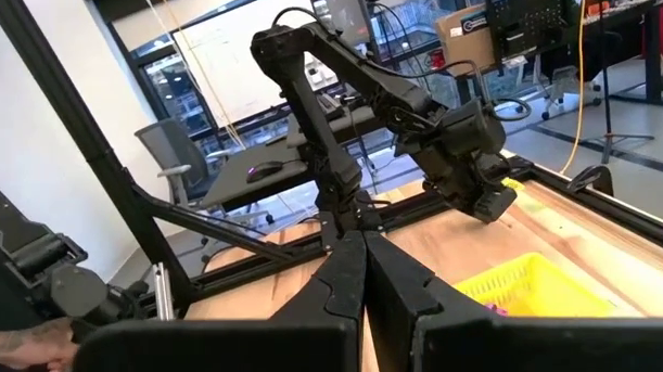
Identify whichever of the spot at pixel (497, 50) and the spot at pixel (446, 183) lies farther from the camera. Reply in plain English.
Checking the spot at pixel (497, 50) against the spot at pixel (446, 183), the farther from the camera turns out to be the spot at pixel (497, 50).
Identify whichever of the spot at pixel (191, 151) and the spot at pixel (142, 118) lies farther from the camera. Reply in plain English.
Checking the spot at pixel (191, 151) against the spot at pixel (142, 118), the farther from the camera turns out to be the spot at pixel (142, 118).
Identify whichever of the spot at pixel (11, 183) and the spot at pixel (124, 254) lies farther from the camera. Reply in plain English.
Checking the spot at pixel (11, 183) against the spot at pixel (124, 254), the farther from the camera turns out to be the spot at pixel (124, 254).
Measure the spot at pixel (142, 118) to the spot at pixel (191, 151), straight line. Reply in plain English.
Taking depth into account, the spot at pixel (142, 118) and the spot at pixel (191, 151) are 86 cm apart.
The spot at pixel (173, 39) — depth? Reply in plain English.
The estimated depth of the spot at pixel (173, 39) from the camera is 303 cm.
